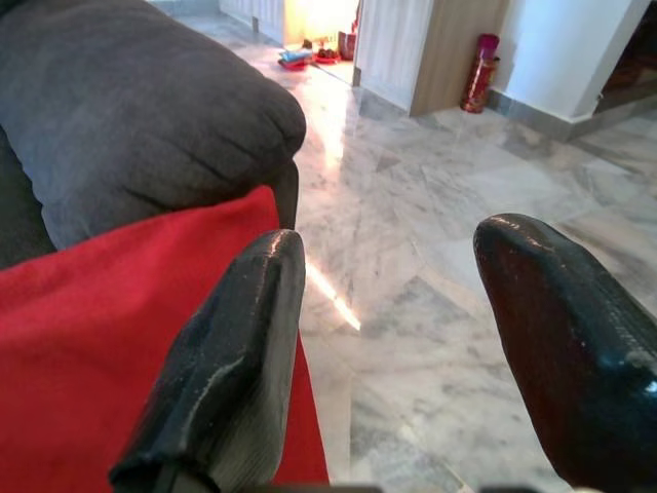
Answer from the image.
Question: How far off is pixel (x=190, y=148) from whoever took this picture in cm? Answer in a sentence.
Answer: It's roughly 36.0 cm from the lens.

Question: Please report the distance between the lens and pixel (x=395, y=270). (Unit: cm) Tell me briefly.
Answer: 104.8 cm or so.

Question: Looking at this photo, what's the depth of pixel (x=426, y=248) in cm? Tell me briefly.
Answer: About 112.6 cm.

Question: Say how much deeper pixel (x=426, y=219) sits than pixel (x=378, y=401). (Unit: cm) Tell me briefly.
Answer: By about 44.9 cm.

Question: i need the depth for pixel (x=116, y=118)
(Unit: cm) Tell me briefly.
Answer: Roughly 36.7 cm.

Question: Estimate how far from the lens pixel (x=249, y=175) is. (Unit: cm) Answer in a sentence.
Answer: Its depth is about 39.5 cm.

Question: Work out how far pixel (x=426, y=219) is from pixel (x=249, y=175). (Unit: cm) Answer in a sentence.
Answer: My estimate is 91.1 cm.

